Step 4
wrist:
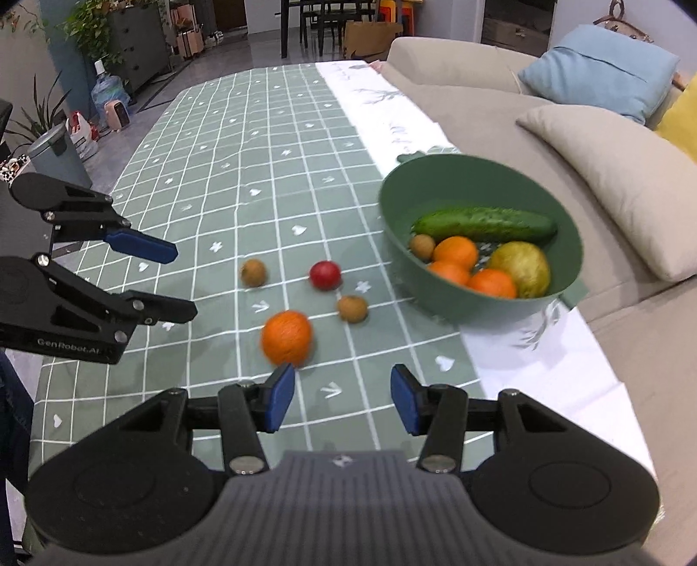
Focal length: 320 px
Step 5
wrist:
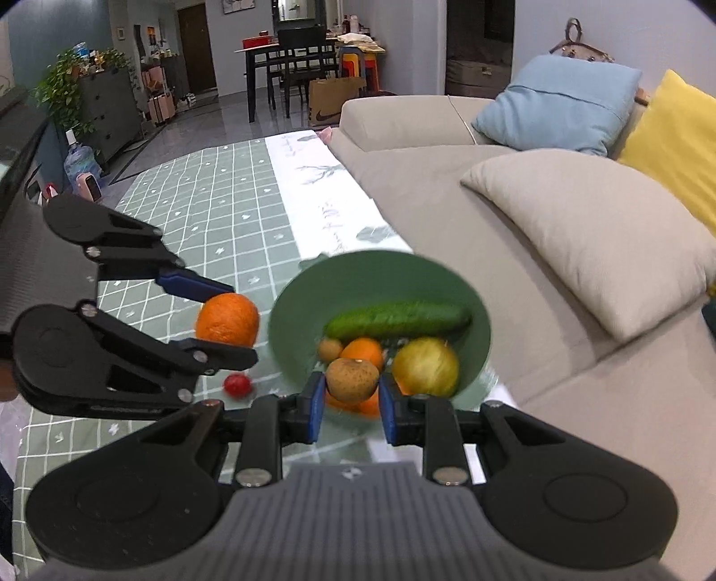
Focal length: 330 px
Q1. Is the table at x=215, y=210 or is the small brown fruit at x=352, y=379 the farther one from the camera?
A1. The table is further away.

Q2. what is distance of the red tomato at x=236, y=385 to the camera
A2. It's roughly 31.1 centimetres from the lens.

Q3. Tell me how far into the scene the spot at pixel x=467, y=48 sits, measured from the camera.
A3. Depth: 311.7 centimetres.

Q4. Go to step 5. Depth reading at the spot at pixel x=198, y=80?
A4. It's 405.4 centimetres away.

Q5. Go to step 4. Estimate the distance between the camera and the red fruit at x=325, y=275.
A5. Maybe 30.0 centimetres.

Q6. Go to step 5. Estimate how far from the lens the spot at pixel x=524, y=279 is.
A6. I'd say 42.8 centimetres.

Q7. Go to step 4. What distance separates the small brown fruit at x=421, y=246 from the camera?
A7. Approximately 31.4 centimetres.

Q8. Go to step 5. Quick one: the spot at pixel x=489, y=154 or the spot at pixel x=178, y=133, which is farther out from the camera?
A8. I'd go with the spot at pixel x=178, y=133.

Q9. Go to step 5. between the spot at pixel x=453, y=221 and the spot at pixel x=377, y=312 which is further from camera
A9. I'd go with the spot at pixel x=453, y=221.

